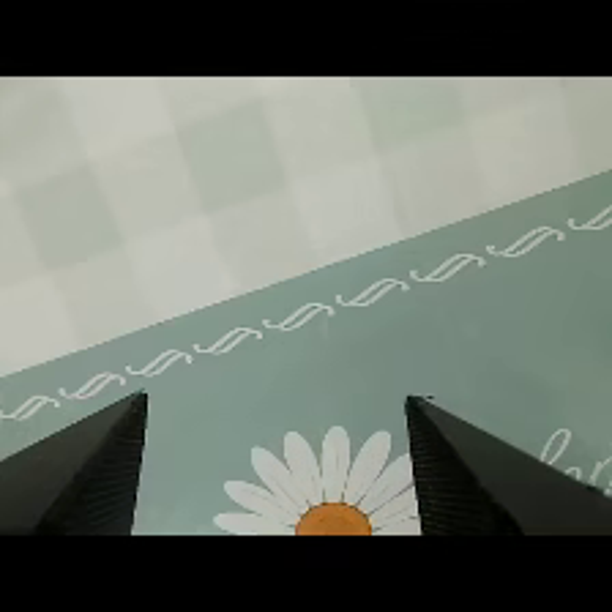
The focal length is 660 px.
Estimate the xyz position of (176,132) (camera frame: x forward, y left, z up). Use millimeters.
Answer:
(284, 47, 80)

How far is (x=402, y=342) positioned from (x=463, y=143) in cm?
9.3

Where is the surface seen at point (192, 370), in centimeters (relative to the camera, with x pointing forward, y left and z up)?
(31.5, 4.4, -2.6)

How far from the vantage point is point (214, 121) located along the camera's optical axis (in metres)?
0.282

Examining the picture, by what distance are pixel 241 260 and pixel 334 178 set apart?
55mm

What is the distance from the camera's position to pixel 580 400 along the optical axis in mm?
309

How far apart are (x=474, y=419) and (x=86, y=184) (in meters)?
0.211

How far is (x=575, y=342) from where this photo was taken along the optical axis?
30.2cm

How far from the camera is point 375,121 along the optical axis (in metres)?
0.279

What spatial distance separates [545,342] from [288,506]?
14.8 centimetres

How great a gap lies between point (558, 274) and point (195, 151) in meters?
0.170

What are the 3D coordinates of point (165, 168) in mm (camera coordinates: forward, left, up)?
(289, 53, 65)

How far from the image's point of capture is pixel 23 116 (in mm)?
286

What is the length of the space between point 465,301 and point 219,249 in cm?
11.4

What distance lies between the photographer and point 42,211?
0.296m

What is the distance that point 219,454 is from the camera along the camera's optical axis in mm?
326

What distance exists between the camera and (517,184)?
11.18 inches

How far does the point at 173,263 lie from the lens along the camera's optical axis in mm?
301
